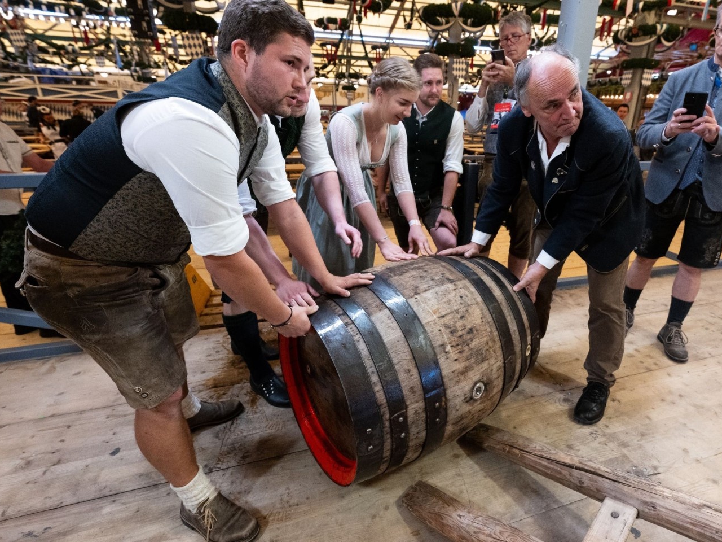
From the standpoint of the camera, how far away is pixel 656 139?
2.07 meters

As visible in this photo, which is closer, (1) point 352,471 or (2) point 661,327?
(1) point 352,471

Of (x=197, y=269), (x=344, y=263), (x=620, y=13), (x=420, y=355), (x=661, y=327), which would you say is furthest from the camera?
(x=620, y=13)

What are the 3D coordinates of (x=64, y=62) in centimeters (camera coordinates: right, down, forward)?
(-928, -652, 1238)

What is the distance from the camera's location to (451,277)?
1.44 metres

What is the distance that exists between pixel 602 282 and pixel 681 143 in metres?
1.02

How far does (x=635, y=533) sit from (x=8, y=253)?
324 centimetres

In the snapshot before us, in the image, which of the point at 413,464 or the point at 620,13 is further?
the point at 620,13

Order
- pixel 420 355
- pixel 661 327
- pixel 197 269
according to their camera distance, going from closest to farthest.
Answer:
pixel 420 355
pixel 661 327
pixel 197 269

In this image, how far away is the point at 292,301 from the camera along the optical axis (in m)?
1.36

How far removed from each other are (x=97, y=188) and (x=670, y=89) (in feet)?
8.89

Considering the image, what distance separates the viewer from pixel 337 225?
1.75 meters

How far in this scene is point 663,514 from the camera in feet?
3.89

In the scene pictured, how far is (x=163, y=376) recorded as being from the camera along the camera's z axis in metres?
1.23

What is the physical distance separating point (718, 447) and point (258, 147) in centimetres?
225

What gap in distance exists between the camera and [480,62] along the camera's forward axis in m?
16.3

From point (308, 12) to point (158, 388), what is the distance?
1318cm

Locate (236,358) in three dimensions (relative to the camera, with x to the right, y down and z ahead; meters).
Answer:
(-0.76, 0.53, 2.41)

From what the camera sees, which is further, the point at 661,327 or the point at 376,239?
the point at 661,327

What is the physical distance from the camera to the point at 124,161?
0.94m

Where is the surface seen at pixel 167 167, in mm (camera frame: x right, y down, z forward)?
(-416, -223, 850)

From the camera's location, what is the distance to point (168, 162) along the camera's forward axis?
842 millimetres

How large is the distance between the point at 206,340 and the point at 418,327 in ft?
5.89
